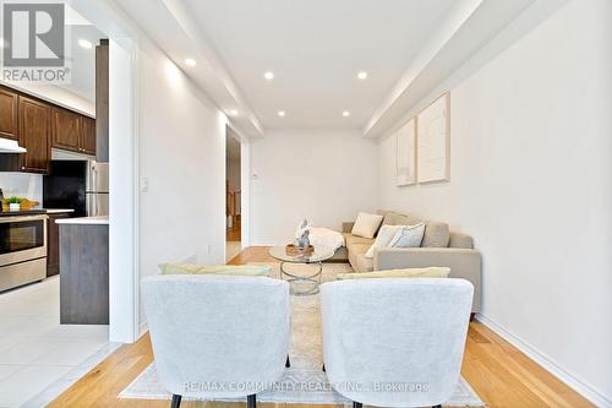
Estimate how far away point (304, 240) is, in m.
4.02
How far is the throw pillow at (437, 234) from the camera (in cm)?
318.6
